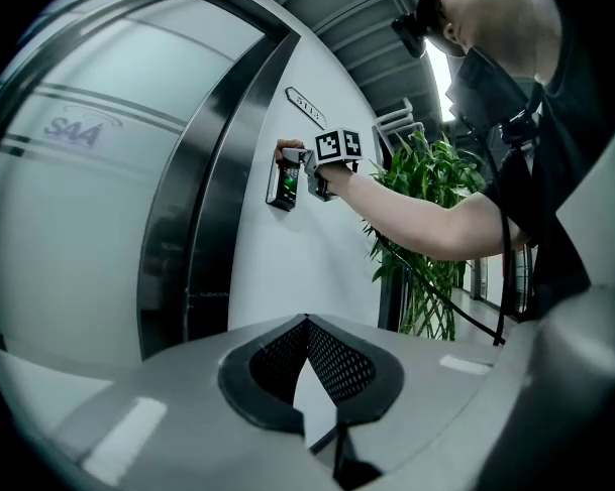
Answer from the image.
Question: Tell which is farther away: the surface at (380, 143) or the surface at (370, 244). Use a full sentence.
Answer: In terms of distance to the camera, between the surface at (380, 143) and the surface at (370, 244) the larger belongs to the surface at (380, 143).

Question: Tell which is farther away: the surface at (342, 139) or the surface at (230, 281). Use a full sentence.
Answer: In terms of distance to the camera, between the surface at (342, 139) and the surface at (230, 281) the larger belongs to the surface at (230, 281).

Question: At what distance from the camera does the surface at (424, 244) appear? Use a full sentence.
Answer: Seen from the camera, the surface at (424, 244) lies at a depth of 26.0 cm.

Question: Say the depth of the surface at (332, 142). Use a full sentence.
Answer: The z-distance from the camera to the surface at (332, 142) is 25.9 cm.

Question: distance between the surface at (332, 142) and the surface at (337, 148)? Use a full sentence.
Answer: Going straight from the surface at (332, 142) to the surface at (337, 148) covers 1.7 cm.

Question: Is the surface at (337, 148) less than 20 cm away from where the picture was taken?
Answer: nope

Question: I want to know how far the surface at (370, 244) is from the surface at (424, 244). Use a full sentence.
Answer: Measured in 3D, the distance from the surface at (370, 244) to the surface at (424, 244) is 68.0 cm.

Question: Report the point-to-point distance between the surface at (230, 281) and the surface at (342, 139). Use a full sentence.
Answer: From the surface at (230, 281) to the surface at (342, 139) it is 35.7 cm.

